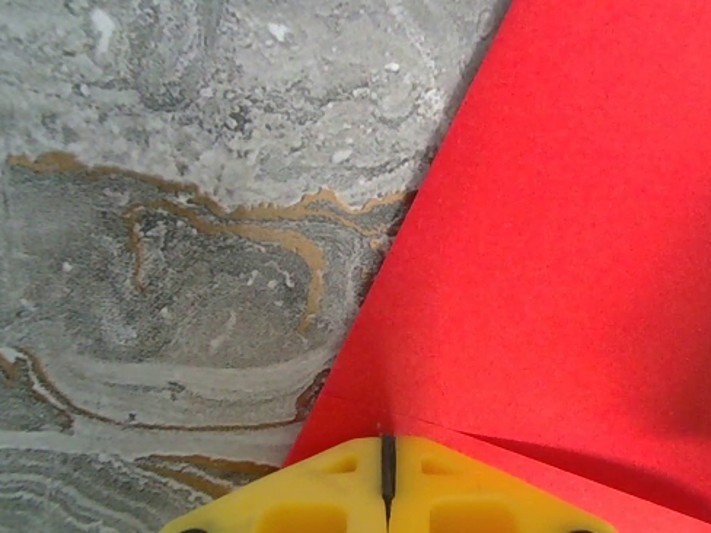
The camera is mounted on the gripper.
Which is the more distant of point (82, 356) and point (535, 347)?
Point (535, 347).

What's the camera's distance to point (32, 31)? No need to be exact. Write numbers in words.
Seven centimetres.

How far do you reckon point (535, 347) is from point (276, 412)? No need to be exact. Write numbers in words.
Five centimetres.

